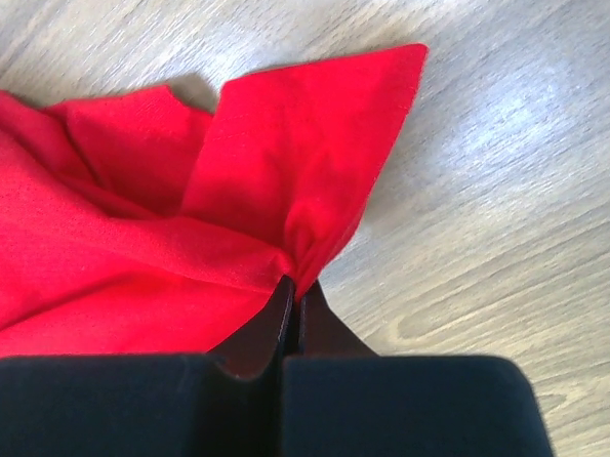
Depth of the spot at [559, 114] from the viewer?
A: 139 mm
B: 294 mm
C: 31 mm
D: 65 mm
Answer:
A
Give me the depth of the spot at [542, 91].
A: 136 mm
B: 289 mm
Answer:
A
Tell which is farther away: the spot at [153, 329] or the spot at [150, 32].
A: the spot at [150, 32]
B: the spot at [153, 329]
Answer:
B
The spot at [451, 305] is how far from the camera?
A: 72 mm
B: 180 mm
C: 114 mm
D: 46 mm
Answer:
B
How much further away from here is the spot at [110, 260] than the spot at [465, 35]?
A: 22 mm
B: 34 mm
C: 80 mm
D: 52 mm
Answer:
D
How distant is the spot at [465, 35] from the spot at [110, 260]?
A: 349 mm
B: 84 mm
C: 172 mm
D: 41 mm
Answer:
C
